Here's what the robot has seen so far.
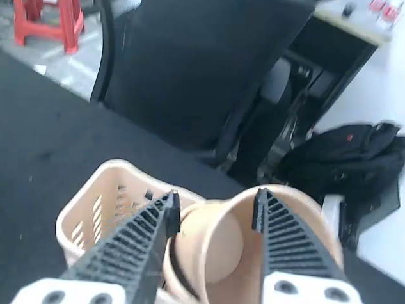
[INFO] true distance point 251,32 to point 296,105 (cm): 79.3
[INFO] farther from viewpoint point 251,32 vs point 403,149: point 403,149
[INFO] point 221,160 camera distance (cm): 67.6
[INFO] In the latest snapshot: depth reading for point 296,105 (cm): 121.4
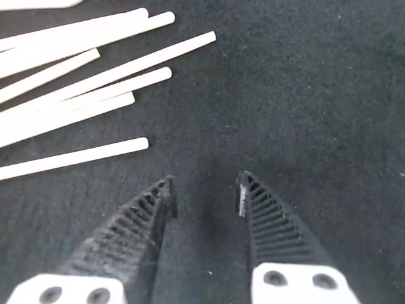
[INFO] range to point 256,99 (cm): 15.0
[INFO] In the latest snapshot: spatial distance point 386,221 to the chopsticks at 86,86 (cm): 16.5
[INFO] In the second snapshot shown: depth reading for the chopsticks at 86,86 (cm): 14.8
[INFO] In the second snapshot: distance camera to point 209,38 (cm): 15.4
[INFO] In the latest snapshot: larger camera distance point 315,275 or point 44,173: point 44,173
